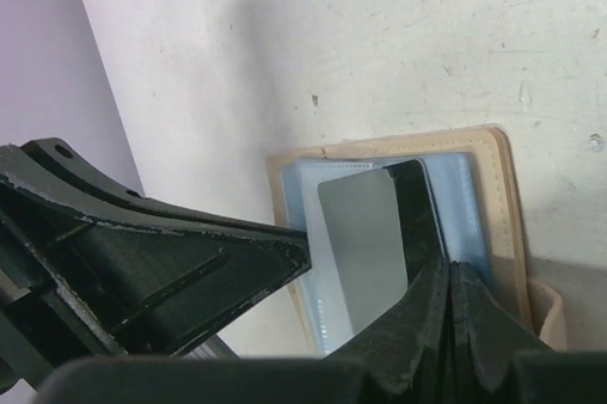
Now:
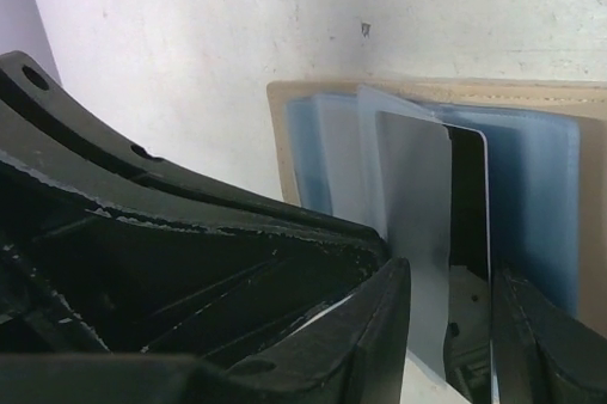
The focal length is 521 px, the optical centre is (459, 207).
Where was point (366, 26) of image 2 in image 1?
[315, 98]
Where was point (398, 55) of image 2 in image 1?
[337, 120]
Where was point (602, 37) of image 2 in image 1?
[455, 100]
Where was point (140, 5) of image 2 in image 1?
[175, 85]
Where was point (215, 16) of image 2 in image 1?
[222, 92]
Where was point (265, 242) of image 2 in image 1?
moved
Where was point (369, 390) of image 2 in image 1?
on the gripper
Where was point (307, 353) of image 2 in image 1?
on the gripper
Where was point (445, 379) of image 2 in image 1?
hidden
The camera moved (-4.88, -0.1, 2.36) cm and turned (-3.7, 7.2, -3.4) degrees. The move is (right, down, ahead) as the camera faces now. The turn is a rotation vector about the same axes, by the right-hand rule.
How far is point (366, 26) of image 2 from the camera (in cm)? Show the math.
In image 1: (315, 98)
Lens distortion: small
With the camera's turn undone = (315, 98) rotated by (3.7, -7.2, 3.4) degrees = (247, 46)
Parallax in x = 247 - 366 = -119 px
Pixels from centre = 247 - 459 = -212 px
Depth = (focal length · move right - pixels from centre · move ahead) / parallax = (521 · (-4.88) - (-212) · 2.36) / (-119) = (-2542.48 - (-500.32)) / (-119) = -2042.16 / (-119) = 17.2 cm
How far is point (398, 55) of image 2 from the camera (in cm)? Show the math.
In image 1: (337, 120)
Lens distortion: small
With the camera's turn undone = (337, 120) rotated by (3.7, -7.2, 3.4) degrees = (270, 71)
Parallax in x = 270 - 398 = -128 px
Pixels from centre = 270 - 459 = -189 px
Depth = (focal length · move right - pixels from centre · move ahead) / parallax = (521 · (-4.88) - (-189) · 2.36) / (-128) = (-2542.48 - (-446.04)) / (-128) = -2096.44 / (-128) = 16.4 cm
